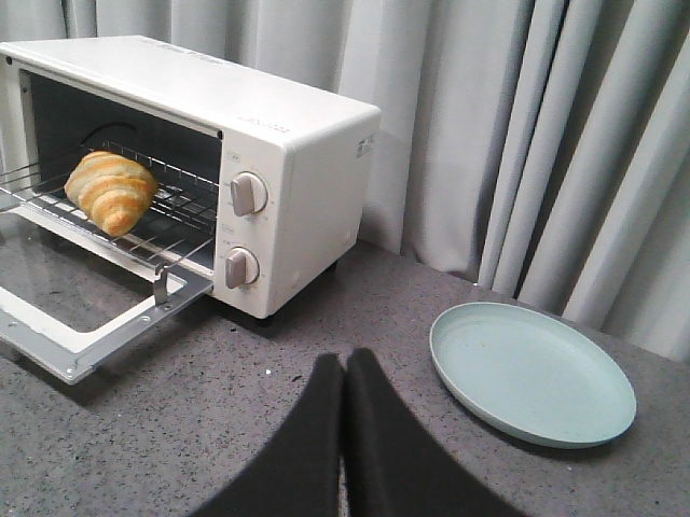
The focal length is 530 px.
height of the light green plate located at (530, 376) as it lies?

Approx. 0.028 metres

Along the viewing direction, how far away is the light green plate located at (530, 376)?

Approx. 0.544 metres

